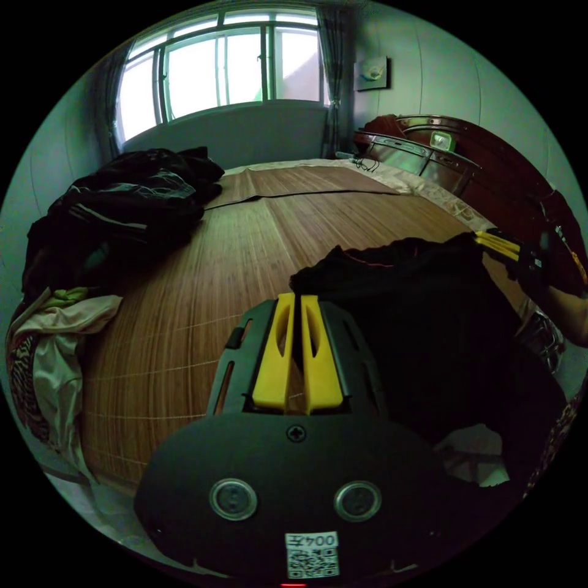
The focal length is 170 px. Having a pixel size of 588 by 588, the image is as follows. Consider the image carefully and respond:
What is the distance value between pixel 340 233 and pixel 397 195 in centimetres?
57.2

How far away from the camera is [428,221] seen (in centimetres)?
47.9

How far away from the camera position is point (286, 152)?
1.472 meters

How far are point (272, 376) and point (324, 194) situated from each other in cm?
65.0

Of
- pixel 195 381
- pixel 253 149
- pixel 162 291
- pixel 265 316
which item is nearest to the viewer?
pixel 265 316

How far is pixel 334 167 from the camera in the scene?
96.4 centimetres

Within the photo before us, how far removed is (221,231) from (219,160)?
1675 mm

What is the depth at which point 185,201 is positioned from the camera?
0.384 metres

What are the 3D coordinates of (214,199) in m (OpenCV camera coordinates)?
(-0.304, -0.375, 0.550)

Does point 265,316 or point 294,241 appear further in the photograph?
point 294,241

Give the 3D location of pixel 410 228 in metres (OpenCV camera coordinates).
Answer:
(0.349, -0.214, 0.427)

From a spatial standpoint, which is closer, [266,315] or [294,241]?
[266,315]

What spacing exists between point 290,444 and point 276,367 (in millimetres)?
35

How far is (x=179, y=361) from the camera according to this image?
0.190 m

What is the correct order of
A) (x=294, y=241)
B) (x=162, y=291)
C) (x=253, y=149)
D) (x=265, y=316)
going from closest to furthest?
(x=265, y=316), (x=162, y=291), (x=294, y=241), (x=253, y=149)

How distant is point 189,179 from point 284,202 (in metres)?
0.358

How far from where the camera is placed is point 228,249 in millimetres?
343

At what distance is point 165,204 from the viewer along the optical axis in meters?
0.306

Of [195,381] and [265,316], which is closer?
[265,316]

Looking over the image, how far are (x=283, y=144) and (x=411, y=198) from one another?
1537mm

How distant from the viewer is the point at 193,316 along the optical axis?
236mm

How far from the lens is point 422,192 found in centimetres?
69.9

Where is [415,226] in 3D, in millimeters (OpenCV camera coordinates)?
(378, -226, 436)
